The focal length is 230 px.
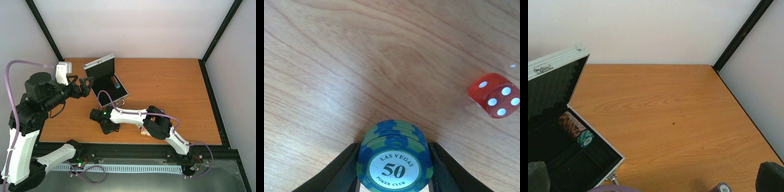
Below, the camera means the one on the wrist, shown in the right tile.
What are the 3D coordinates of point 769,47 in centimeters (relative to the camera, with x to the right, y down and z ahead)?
(44.6, -19.1, 89.5)

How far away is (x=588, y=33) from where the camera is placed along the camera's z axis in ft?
2.276

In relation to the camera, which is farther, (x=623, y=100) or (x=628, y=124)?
(x=623, y=100)

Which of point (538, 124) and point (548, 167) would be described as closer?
point (548, 167)

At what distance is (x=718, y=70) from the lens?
3.657 ft

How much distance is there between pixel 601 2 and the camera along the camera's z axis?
0.630 m

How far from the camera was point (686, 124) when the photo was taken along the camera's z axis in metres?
0.755

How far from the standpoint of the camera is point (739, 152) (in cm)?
76.1

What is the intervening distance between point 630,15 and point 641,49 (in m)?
0.159

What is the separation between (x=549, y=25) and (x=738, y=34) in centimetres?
74.9

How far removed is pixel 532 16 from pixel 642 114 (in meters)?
0.409

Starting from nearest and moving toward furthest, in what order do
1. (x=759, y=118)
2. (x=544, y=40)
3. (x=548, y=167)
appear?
(x=548, y=167) < (x=544, y=40) < (x=759, y=118)

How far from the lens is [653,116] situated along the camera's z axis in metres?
0.726

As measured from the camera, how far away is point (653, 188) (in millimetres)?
566

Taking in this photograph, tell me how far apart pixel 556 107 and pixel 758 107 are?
30.84 inches

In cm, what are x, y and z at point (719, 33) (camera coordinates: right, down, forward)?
(26.1, -25.6, 94.2)

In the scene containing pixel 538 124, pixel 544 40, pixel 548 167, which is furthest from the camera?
pixel 544 40

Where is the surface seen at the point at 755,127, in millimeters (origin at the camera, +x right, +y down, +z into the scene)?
(383, 120, 886)

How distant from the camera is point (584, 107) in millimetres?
649

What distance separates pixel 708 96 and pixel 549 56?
0.647 metres

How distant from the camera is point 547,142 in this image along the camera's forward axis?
0.521 metres

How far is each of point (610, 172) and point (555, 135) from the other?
161mm
